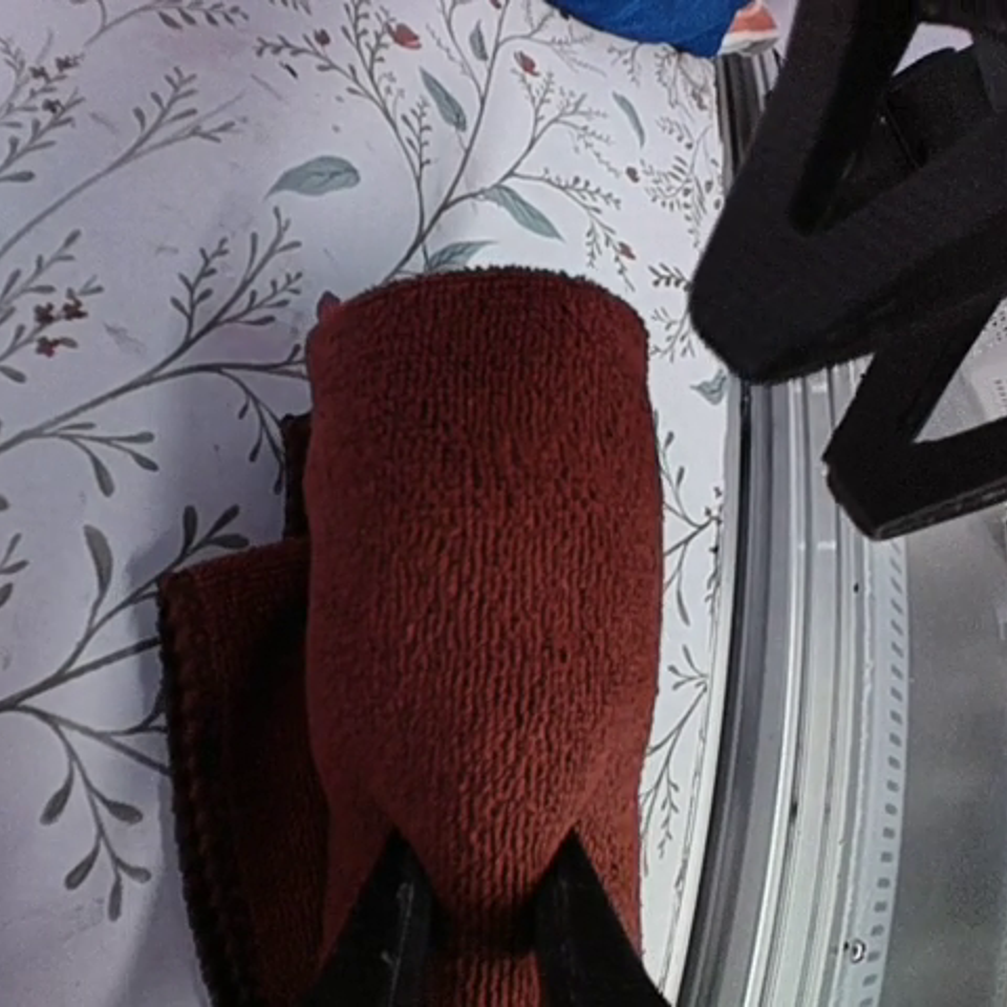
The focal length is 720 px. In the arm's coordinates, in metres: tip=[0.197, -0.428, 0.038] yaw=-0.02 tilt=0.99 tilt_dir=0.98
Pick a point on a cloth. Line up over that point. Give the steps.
Cloth: pixel (466, 598)
Going straight down, the gripper lands at: (483, 855)
Gap right in the picture: about -0.017 m
Gap up in the picture: about 0.034 m
Picture right, in the arm's axes = (cos(yaw), sin(yaw)) = (cos(-0.02), sin(-0.02)) = (1.000, -0.020)
Picture up, in the arm's axes = (-sin(yaw), cos(yaw)) = (0.020, 1.000)
Move = gap right * picture right + gap up * picture up = -0.017 * (1.000, -0.020) + 0.034 * (0.020, 1.000) = (-0.016, 0.034) m
Target = tip + move = (0.197, -0.428) + (-0.016, 0.034) = (0.181, -0.394) m
Length of the move = sqrt((-0.016)^2 + 0.034^2) = 0.038 m
Lined up before the move (within 0.02 m)? 0.038 >= 0.02, so no
